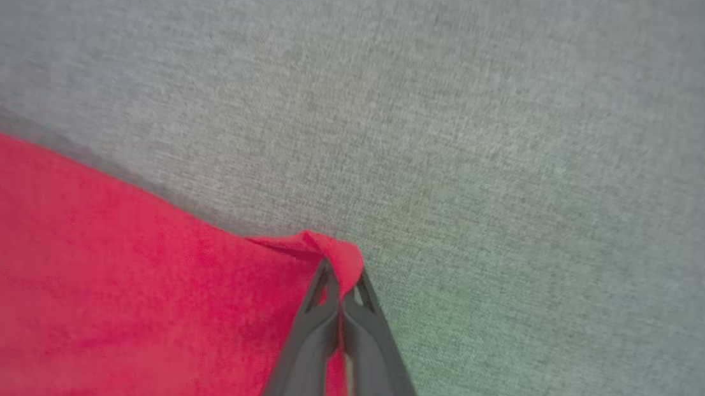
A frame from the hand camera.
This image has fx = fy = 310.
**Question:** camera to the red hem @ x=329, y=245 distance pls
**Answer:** 3.9 inches

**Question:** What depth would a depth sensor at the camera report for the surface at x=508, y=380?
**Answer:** 4.4 inches

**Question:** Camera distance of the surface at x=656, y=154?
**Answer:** 4.6 inches

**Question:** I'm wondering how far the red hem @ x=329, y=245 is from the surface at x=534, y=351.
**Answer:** 3.3 inches

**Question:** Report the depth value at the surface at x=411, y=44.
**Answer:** 4.6 inches

